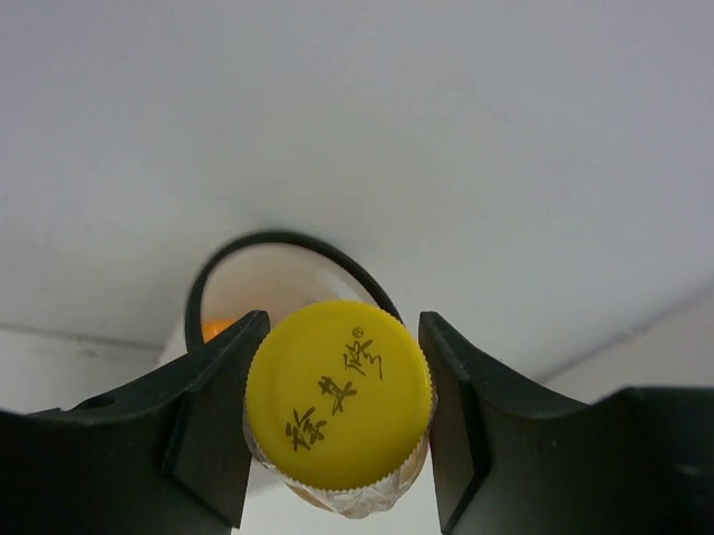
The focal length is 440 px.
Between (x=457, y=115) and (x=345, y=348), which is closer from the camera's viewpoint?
(x=345, y=348)

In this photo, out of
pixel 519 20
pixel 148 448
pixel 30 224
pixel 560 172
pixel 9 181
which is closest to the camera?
pixel 148 448

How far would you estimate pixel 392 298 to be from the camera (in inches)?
19.74

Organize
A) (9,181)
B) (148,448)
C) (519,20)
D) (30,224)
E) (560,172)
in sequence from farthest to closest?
(560,172) > (30,224) > (9,181) > (519,20) > (148,448)

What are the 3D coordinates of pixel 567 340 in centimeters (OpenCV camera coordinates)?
(32.3, 10.4, 67.6)

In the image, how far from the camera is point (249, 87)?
0.886ft

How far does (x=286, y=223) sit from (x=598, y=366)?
2.001ft

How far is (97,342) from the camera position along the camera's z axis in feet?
1.53

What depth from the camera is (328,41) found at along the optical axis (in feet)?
0.84

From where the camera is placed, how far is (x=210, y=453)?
0.10 meters

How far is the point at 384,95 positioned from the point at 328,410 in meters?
0.26

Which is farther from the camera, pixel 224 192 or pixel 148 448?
pixel 224 192

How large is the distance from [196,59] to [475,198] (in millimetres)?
247

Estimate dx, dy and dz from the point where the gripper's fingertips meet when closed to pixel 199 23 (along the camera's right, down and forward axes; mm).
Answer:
(-82, -153, 87)

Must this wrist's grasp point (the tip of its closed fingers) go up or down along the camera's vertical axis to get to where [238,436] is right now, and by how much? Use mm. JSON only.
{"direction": "down", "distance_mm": 28}

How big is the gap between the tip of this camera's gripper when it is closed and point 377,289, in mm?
269

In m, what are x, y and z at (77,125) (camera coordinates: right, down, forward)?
(-0.178, -0.094, 0.272)

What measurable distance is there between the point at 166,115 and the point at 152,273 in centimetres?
17.1

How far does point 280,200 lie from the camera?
351 mm

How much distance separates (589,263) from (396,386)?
49.8 cm

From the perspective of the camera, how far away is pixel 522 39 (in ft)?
0.90

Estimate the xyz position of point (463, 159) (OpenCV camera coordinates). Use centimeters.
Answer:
(8.3, -9.1, 34.8)

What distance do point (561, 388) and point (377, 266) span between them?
512 millimetres

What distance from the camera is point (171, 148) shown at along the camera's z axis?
29.6cm

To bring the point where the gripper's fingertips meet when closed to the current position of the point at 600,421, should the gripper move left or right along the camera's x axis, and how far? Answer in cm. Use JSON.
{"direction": "right", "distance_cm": 2.9}

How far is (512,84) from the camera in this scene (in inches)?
11.75

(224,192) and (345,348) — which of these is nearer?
(345,348)
